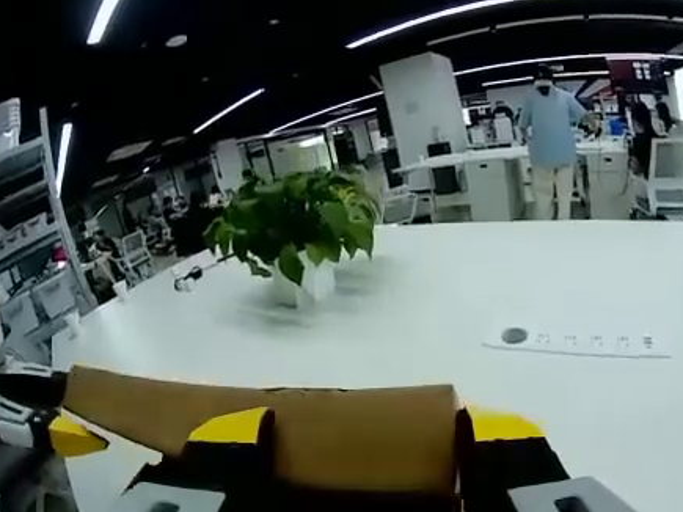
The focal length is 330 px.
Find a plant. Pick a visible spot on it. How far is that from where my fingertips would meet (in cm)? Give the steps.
Where the fingertips would meet: at (391, 403), depth ≈ 12.8 cm
Plant: at (319, 214), depth ≈ 61.0 cm
Ahead = object depth - fingertip depth = 61.0 - 12.8 = 48.2 cm
Right of the fingertips ≈ -9.4 cm
Down from the fingertips ≈ -15.6 cm
Distance = √(ahead² + right² + down²) = √(48.2² + (-9.4)² + (-15.6)²) = 51.5 cm
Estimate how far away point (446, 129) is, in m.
4.984
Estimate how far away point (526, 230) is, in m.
0.832
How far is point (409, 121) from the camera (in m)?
5.193
